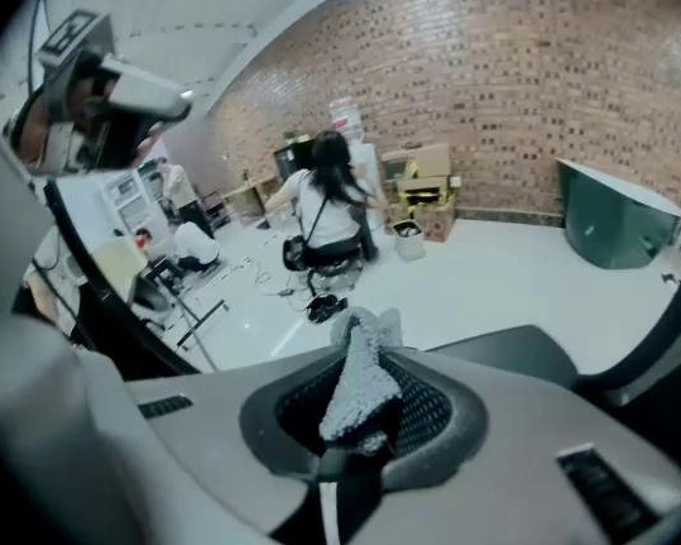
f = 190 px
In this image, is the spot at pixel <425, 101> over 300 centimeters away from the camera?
no
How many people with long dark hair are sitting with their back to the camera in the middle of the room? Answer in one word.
One
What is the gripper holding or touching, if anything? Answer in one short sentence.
The gripper is holding a fuzzy, light grey-blue cloth.
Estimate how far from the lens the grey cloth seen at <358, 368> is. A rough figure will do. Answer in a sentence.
The scene depth at the grey cloth seen at <358, 368> is 9 centimeters.
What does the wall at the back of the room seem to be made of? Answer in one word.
Brick
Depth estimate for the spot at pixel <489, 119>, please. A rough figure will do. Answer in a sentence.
The camera sees the spot at pixel <489, 119> at a depth of 92 centimeters.
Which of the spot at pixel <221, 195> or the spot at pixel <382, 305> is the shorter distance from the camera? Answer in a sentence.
Looking at the spot at pixel <221, 195> and the spot at pixel <382, 305>, what sits nearer the lens is the spot at pixel <382, 305>.
